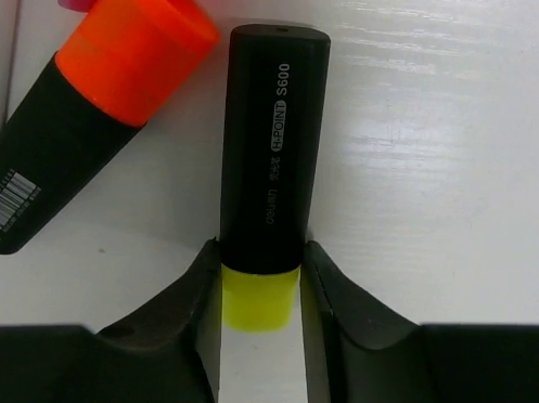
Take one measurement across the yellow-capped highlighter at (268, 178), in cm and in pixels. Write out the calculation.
Real size ≈ 2.5 cm
Opposite edges: (222, 175), (312, 181)
Size in pixels = √((312 - 222)² + (181 - 175)²) = 90 px
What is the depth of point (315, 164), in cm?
12.1
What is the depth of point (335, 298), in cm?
9.3
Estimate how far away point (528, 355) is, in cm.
3.3
